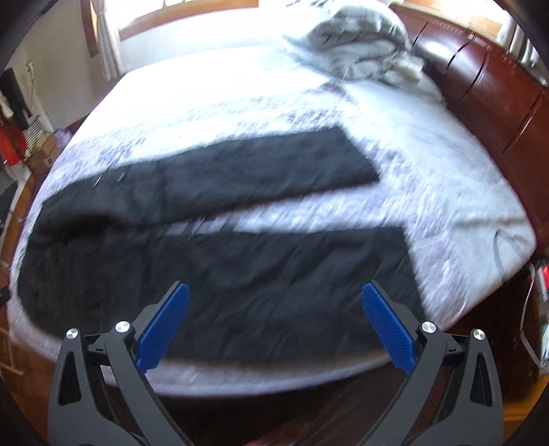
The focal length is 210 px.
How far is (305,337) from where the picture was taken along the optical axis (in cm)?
24.7

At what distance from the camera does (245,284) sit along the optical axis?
28.8 centimetres

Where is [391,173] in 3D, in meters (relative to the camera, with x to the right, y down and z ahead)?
(0.255, -0.114, 0.407)

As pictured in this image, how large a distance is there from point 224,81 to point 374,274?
90.6 cm

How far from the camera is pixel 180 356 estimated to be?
23.0 centimetres

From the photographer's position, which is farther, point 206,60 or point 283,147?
point 206,60

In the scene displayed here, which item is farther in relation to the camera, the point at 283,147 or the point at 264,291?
the point at 283,147

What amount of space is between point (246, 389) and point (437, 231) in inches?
17.14

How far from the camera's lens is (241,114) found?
55.5cm

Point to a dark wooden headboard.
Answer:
[487, 102]

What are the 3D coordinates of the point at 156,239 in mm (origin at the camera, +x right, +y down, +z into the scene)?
(-207, 26, 321)

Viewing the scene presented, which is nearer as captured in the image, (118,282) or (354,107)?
(118,282)

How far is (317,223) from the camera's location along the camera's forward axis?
343 millimetres

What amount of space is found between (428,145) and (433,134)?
0.119 m

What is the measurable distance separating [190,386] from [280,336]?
0.499ft

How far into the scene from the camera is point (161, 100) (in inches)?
26.40

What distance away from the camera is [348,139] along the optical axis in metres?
0.465

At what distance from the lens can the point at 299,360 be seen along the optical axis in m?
0.233
